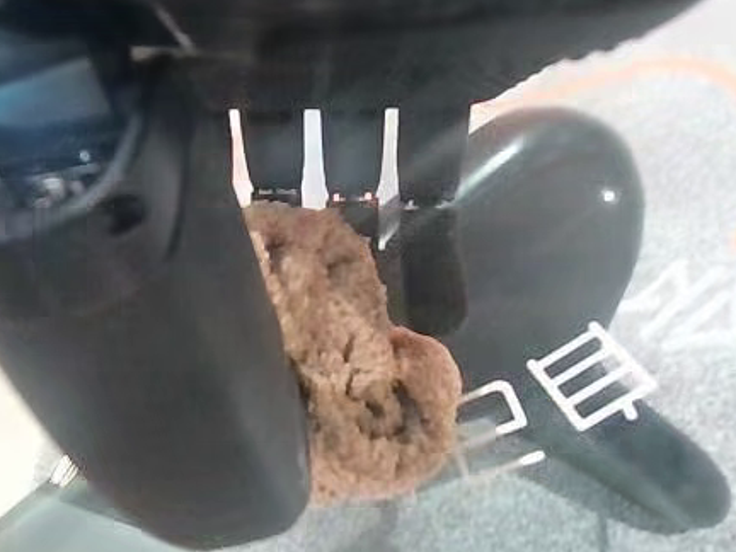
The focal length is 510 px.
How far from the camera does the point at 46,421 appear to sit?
0.068 m

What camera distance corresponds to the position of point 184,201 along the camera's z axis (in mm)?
58

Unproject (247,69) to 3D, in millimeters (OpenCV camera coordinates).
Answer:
(-14, -25, 59)

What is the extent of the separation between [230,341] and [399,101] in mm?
41

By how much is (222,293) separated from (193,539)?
50mm

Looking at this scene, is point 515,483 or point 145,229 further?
point 515,483

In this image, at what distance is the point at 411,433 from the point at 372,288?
1.23 inches

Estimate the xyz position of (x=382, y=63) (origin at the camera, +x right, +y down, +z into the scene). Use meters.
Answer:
(0.002, -0.025, 0.061)

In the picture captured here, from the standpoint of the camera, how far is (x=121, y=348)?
61 millimetres

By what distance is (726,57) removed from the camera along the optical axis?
0.639 m

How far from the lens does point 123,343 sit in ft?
0.199

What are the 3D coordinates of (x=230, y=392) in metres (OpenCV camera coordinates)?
(-0.020, 0.017, 0.073)

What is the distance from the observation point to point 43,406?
0.214 feet

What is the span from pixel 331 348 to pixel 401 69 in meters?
0.060

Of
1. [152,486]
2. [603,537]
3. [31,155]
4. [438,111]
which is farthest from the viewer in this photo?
[603,537]

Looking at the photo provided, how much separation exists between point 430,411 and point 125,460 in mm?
61

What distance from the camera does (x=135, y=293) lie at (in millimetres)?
57

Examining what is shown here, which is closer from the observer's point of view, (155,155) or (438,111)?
(155,155)

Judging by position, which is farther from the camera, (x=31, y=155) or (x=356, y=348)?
(x=356, y=348)

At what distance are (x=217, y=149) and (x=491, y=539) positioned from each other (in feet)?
1.547

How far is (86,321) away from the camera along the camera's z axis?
57mm

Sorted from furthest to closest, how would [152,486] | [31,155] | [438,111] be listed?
[438,111]
[152,486]
[31,155]

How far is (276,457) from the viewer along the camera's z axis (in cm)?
8.7
